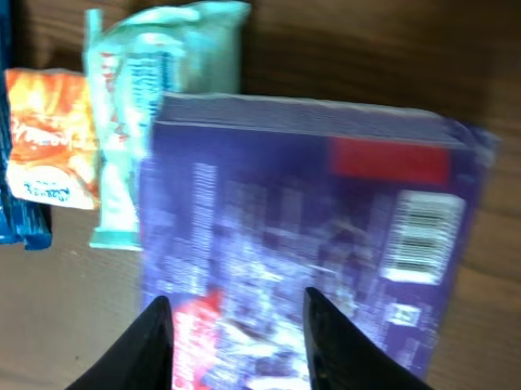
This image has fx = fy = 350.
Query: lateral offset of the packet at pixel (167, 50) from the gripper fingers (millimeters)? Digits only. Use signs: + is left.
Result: +26
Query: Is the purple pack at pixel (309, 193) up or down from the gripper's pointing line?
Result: up
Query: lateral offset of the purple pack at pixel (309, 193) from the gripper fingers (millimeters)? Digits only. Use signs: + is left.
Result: -26
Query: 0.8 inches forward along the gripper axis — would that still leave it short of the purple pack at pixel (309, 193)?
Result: yes
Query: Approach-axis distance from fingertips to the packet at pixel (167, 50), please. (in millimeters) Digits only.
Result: 88
